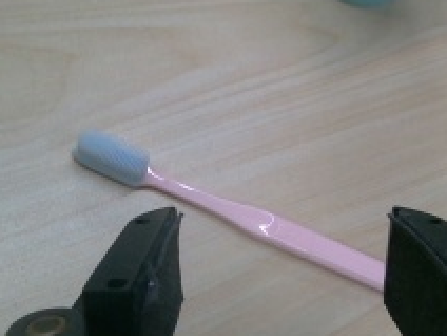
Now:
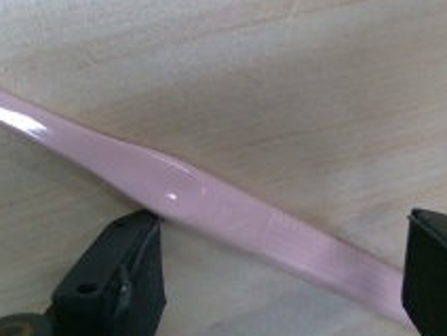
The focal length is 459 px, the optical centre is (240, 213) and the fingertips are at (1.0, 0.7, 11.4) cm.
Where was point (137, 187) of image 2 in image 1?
[245, 223]
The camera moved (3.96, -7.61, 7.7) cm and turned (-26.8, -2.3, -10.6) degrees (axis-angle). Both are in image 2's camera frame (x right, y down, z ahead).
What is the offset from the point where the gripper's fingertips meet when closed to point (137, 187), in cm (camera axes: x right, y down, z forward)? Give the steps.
Match in image 1: (245, 223)
Lens distortion: small
With the camera's turn undone = (245, 223) rotated by (26.8, 2.3, 10.6) degrees = (285, -2)
Disparity in y = -2 - 187 = -189 px
Pixels from centre = -2 - 213 = -215 px
Depth = (focal length × move down - pixels from centre × move ahead) / disparity = (459 × (-7.61) - (-215) × 7.7) / (-189) = (-3492.99 - (-1655.5)) / (-189) = -1837.49 / (-189) = 9.7 cm
Right of the camera = (x - centre x) × depth / focal length = (137 - 240) × 9.7 / 459 = -2.2 cm
Down from the camera = (y - centre y) × depth / focal length = (187 - 213) × 9.7 / 459 = -0.5 cm
From the fingertips = (right, down, depth) - fingertips = (-2.2, -0.5, 9.7) - (1.0, 0.7, 11.4) = (-3.2, -1.2, -1.7) cm
Between the fingers? maybe
